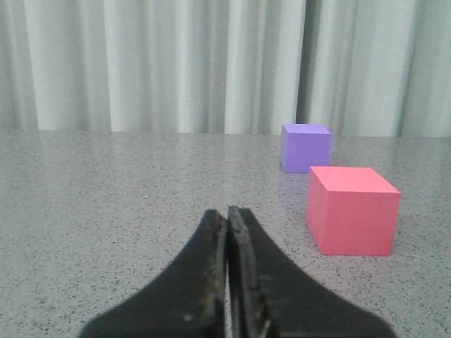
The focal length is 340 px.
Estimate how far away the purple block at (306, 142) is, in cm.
51.0
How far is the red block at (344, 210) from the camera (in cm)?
29.5
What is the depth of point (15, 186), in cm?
42.2
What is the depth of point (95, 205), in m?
0.376
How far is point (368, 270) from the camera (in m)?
0.280
